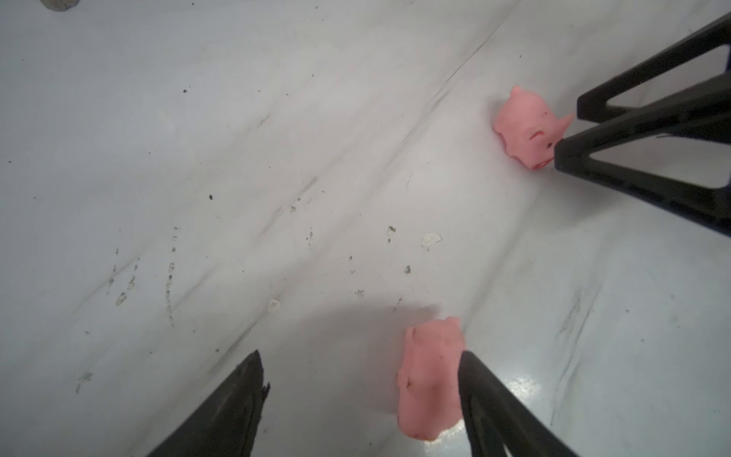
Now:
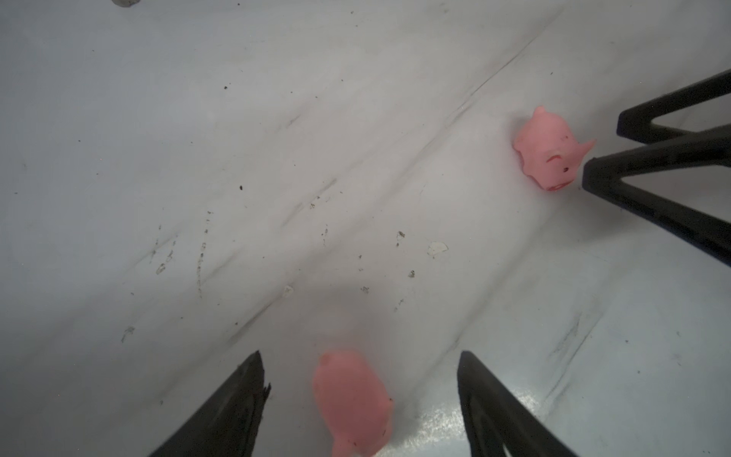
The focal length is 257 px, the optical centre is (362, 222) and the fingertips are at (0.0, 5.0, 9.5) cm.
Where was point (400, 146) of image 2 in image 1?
[381, 138]
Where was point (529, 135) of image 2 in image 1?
[509, 115]
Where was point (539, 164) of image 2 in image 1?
[522, 143]
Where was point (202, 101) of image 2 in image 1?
[158, 107]
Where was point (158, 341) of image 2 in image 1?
[123, 384]
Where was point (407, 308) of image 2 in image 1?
[406, 306]
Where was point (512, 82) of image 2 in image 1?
[484, 66]
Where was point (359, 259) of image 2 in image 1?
[350, 261]
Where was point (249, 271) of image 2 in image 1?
[228, 289]
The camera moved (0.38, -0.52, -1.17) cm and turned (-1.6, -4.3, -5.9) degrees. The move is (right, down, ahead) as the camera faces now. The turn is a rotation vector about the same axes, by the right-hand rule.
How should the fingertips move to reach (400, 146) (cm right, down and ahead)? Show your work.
Same point in image 1: (381, 138)
Lens distortion: small
Corrected for the turn = (381, 138) rotated by (1.6, 4.3, 5.9) degrees = (410, 133)
Parallax in y = 133 − 146 = -13 px
Pixels from centre = 133 − 222 = -89 px
Depth = (focal length × move down − pixels from centre × move ahead) / parallax = (257 × (-0.52) − (-89) × (-1.17)) / (-13) = (-133.64 − 104.13) / (-13) = -237.77 / (-13) = 18.3 cm
Right of the camera ≈ 2.8 cm
Down from the camera ≈ -5.1 cm
From the fingertips = (right, down, depth) − fingertips = (2.8, -5.1, 18.3) − (0.0, 5.0, 9.5) = (2.8, -10.1, 8.8) cm
Between the fingers? no
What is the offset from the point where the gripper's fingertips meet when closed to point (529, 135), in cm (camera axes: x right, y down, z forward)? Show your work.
Same point in image 1: (509, 115)
Lens distortion: small
Corrected for the turn = (509, 115) rotated by (1.6, 4.3, 5.9) degrees = (549, 119)
Parallax in x = 549 − 529 = 20 px
Pixels from centre = 549 − 362 = 187 px
Depth = (focal length × move right − pixels from centre × move ahead) / parallax = (257 × 0.38 − 187 × (-1.17)) / 20 = (97.66 − (-218.79)) / 20 = 316.45 / 20 = 15.8 cm
Right of the camera ≈ 10.3 cm
Down from the camera ≈ -5.1 cm
From the fingertips = (right, down, depth) − fingertips = (10.3, -5.1, 15.8) − (0.0, 5.0, 9.5) = (10.3, -10.1, 6.3) cm
Between the fingers? no
